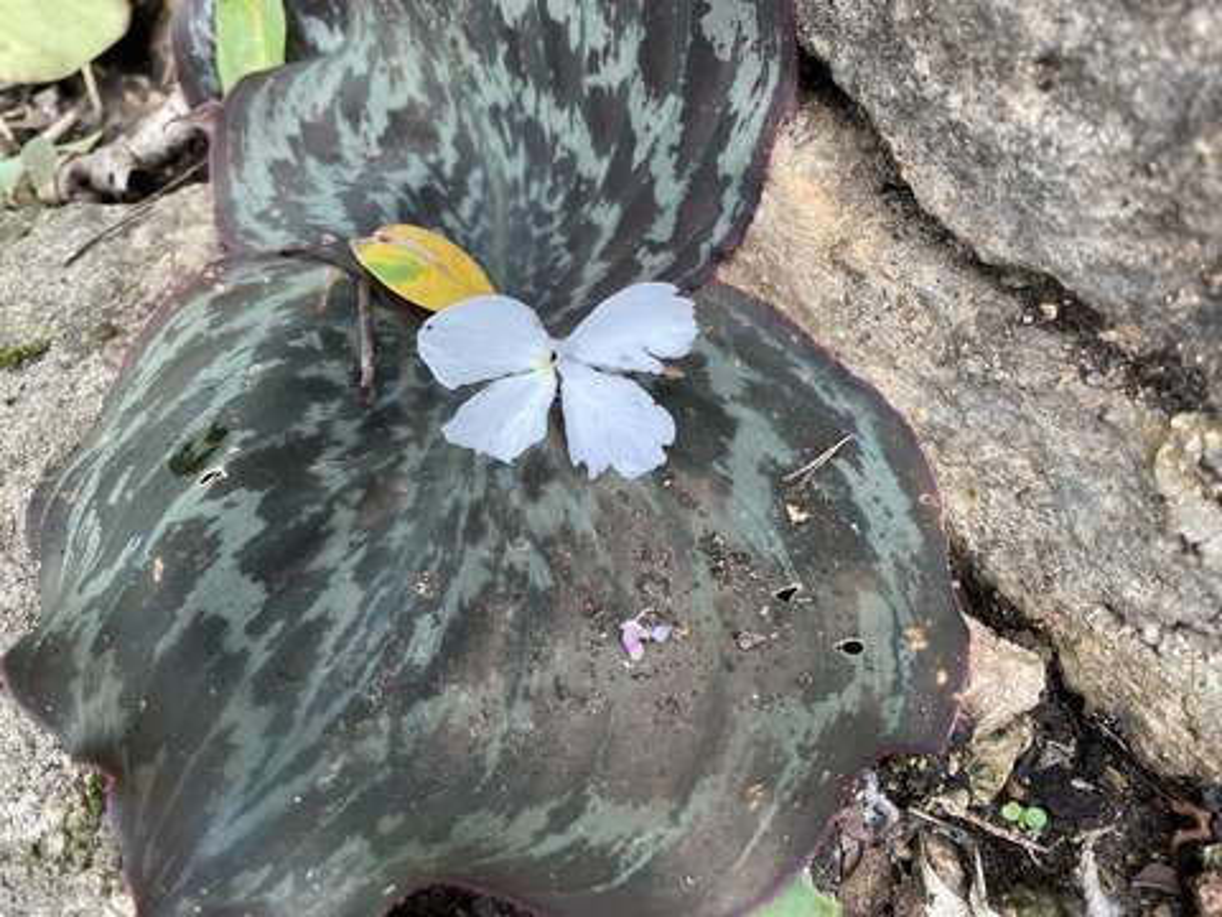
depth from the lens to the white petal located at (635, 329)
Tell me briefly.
Roughly 27.8 cm.
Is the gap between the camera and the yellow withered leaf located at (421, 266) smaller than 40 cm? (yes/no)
Yes.
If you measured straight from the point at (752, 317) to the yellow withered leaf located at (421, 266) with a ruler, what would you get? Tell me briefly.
Somewhere around 5.2 cm.
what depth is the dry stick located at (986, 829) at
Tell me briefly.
Depth: 32.0 cm.
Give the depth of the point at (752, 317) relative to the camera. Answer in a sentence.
It's about 31.0 cm away.
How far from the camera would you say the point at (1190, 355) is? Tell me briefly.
28.0 cm or so.
